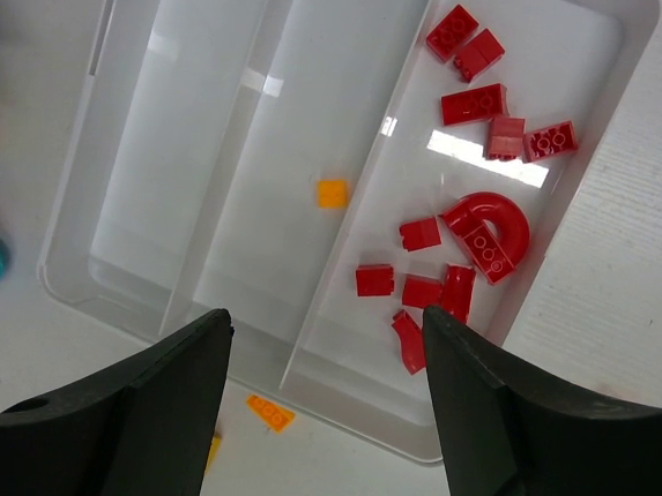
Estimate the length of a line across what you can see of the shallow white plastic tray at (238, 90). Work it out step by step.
True size ≈ 26.6 cm
Edge pixels: (101, 32), (553, 233)
Apparent size = √((553 − 101)² + (233 − 32)²) = 495 px
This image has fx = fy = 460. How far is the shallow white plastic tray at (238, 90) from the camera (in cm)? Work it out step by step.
Distance from the camera = focal length × true size ÷ apparent size = 460 × 26.6 ÷ 495 = 24.7 cm
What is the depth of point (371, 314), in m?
0.28
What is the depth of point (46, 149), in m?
0.31
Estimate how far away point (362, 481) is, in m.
0.31
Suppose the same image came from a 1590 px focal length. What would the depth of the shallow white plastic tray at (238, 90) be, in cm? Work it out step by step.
Distance from the camera = focal length × true size ÷ apparent size = 1590 × 26.6 ÷ 495 = 85.4 cm
